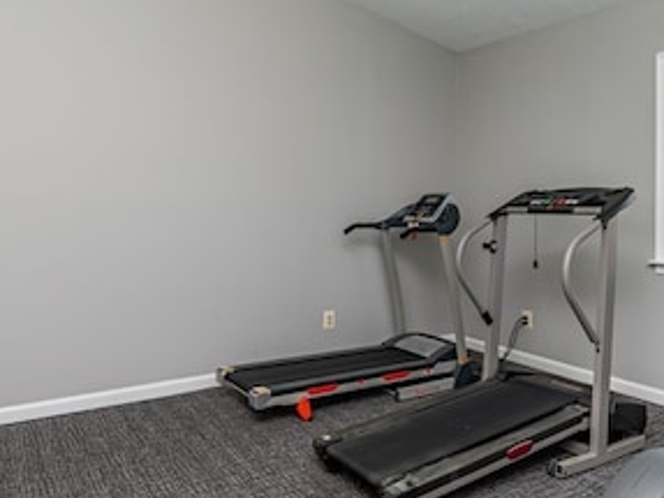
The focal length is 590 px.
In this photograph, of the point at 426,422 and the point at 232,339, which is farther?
the point at 232,339

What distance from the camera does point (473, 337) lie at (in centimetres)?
491

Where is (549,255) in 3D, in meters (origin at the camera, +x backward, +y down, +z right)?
(-4.11, 0.03, 1.52)

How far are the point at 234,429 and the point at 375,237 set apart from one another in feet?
6.11

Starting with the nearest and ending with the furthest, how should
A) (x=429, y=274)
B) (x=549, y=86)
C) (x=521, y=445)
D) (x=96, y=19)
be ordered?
(x=521, y=445) < (x=96, y=19) < (x=549, y=86) < (x=429, y=274)

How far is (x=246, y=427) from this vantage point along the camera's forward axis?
3.26 m

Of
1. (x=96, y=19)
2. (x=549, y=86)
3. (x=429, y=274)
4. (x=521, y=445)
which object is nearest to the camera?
(x=521, y=445)

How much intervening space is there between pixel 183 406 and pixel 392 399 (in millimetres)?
1233

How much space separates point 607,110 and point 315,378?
2.49m

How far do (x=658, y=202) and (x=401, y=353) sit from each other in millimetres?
1881

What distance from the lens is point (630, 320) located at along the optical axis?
3.68 meters

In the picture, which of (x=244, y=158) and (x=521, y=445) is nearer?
(x=521, y=445)

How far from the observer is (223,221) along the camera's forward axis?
3862 mm

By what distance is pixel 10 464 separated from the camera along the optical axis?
2.80 m

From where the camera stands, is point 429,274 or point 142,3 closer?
point 142,3

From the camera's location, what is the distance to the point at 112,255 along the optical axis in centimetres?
351

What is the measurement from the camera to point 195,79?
12.1 feet

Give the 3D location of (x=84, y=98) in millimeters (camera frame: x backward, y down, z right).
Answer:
(-3364, -872, -1410)

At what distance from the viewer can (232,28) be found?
12.5ft

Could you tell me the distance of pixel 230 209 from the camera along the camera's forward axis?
3.88m

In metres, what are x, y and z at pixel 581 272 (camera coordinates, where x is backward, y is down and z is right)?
(-3.90, 0.14, 1.66)

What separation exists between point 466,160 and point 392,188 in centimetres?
71

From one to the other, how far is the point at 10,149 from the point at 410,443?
2.55 m
